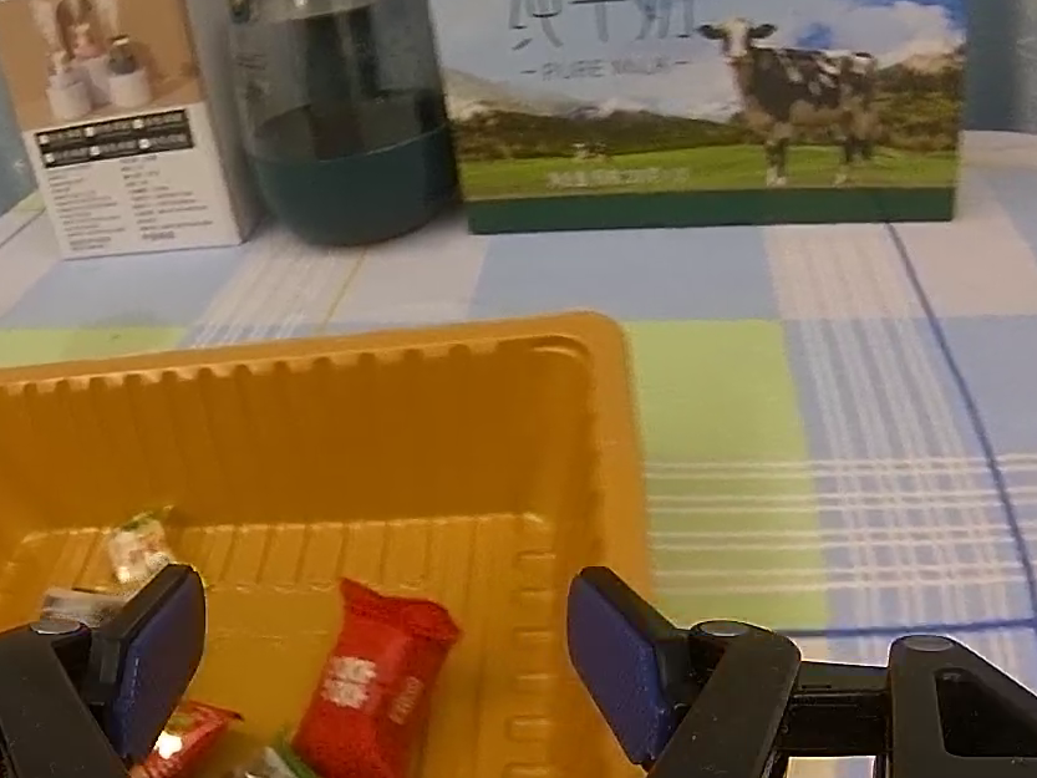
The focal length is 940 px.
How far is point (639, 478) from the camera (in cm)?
23.6
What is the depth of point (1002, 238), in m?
0.405
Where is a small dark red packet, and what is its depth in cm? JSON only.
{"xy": [364, 717], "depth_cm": 23.5}
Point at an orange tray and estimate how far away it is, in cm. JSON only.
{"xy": [453, 464], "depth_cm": 31.5}
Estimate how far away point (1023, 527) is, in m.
0.262
